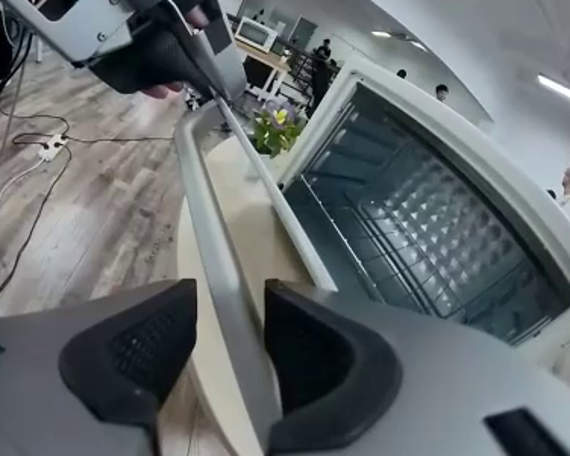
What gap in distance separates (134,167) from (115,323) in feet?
4.73

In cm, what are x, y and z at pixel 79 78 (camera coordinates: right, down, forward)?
(-188.7, -132.4, 127.0)

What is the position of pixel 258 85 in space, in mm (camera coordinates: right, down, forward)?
(-326, -2107, 2970)

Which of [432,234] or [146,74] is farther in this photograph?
[432,234]

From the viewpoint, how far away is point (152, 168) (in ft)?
4.04

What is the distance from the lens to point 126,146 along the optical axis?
120.5cm

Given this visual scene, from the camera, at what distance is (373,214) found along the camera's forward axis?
51.5 centimetres

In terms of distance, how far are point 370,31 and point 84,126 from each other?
510.1 centimetres

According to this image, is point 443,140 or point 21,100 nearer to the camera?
point 443,140

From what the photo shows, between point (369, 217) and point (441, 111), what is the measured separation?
0.34 m

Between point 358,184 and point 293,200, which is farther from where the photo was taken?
point 358,184

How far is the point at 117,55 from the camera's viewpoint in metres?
0.10

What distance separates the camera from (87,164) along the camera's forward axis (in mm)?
956

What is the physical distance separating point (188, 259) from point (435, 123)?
29.4 cm

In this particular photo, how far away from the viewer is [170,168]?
1.32 m

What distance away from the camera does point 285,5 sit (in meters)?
2.95

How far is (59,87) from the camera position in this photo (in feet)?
3.52
